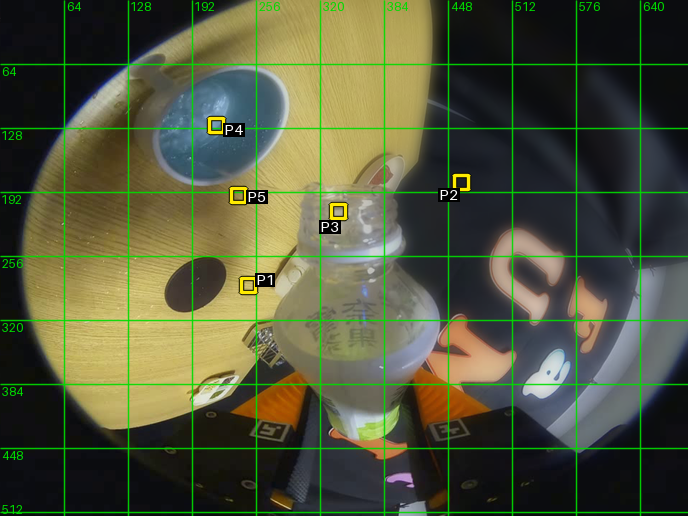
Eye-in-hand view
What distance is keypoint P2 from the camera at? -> 704 mm
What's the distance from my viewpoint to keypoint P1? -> 419 mm
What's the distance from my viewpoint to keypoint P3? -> 70 mm
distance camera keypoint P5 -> 259 mm
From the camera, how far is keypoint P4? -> 134 mm
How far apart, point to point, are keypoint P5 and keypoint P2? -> 725 mm
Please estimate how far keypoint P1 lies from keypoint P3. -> 399 mm
